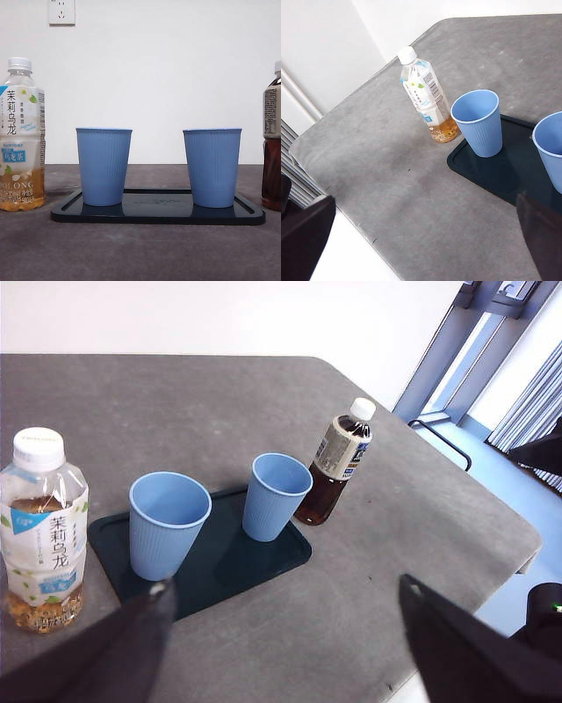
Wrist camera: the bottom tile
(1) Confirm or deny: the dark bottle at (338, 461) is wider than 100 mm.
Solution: No
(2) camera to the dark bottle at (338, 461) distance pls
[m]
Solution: 0.556 m
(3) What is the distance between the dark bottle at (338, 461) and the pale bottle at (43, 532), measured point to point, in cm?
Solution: 36.7 cm
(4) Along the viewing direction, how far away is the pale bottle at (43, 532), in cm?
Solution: 30.3 cm
